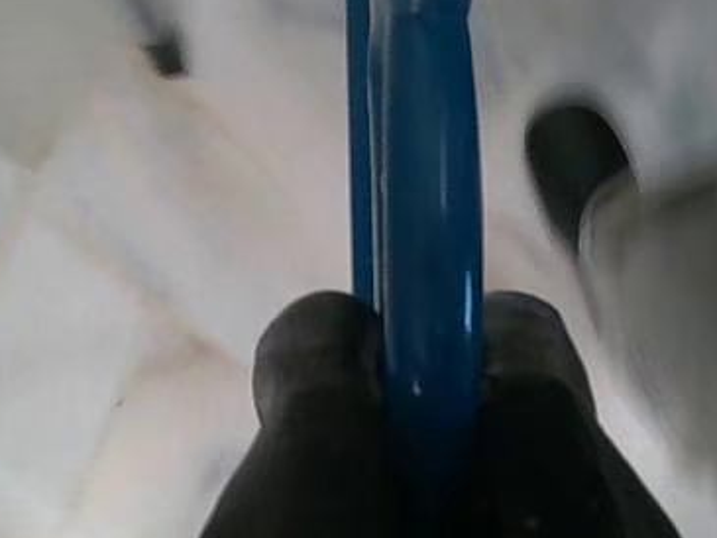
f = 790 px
(1) I want to know how far the surface at column 154, row 65 is from the camera. Use cm.
Solution: ~59.4cm
(2) Tell me which of the surface at column 566, row 75 and the surface at column 18, row 364 is more distant from the lens.
Solution: the surface at column 18, row 364
(3) depth from camera for the surface at column 126, row 305
Use cm.
Solution: ~63.5cm
(4) I want to know how far the surface at column 18, row 446 is from the camera. Use cm.
Solution: ~67.3cm
